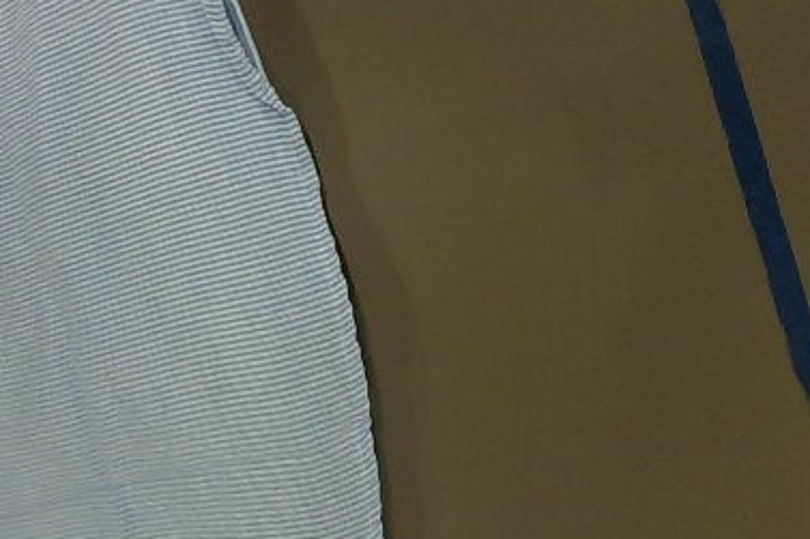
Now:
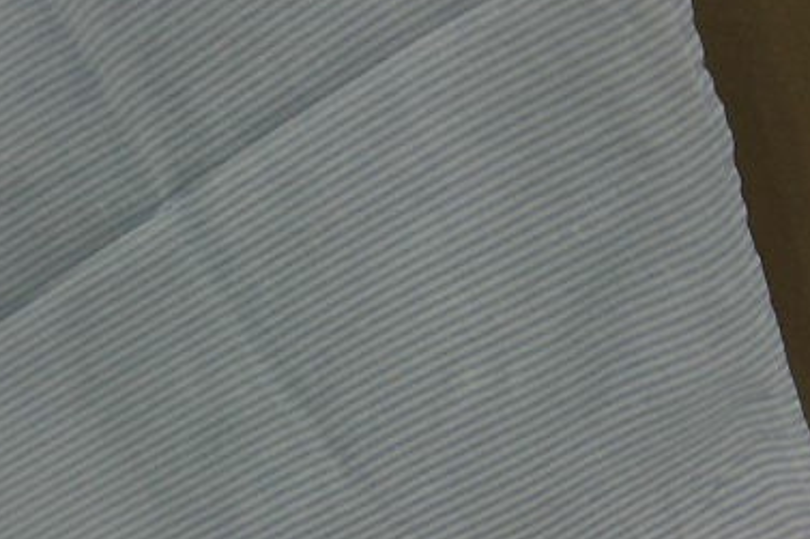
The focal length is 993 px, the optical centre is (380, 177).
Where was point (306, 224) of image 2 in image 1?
[161, 533]
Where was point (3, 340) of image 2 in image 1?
[19, 527]
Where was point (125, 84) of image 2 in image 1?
[91, 433]
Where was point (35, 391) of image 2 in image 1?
out of view
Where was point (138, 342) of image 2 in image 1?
out of view
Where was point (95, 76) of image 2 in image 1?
[80, 420]
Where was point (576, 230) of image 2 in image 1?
out of view
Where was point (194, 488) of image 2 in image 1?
out of view
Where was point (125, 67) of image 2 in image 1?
[92, 425]
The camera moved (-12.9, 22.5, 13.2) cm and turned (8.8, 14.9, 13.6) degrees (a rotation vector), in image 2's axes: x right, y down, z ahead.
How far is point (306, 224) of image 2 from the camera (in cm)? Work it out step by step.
In image 1: (161, 533)
Lens distortion: small
Corrected for the turn = (161, 533) rotated by (-8.8, -14.9, -13.6) degrees = (-31, 843)
Parallax in y = 843 - 224 = 619 px
Pixels from centre = 843 - 177 = 666 px
Depth = (focal length * move down - pixels from centre * move ahead) / parallax = (993 * 22.5 - 666 * 13.2) / 619 = (22342.5 - 8791.2) / 619 = 13551.3 / 619 = 21.9 cm
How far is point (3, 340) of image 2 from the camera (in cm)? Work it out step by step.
In image 1: (19, 527)
Lens distortion: small
Corrected for the turn = (19, 527) rotated by (-8.8, -14.9, -13.6) degrees = (-216, 904)
Parallax in y = 904 - 340 = 564 px
Pixels from centre = 904 - 177 = 727 px
Depth = (focal length * move down - pixels from centre * move ahead) / parallax = (993 * 22.5 - 727 * 13.2) / 564 = (22342.5 - 9596.4) / 564 = 12746.1 / 564 = 22.6 cm
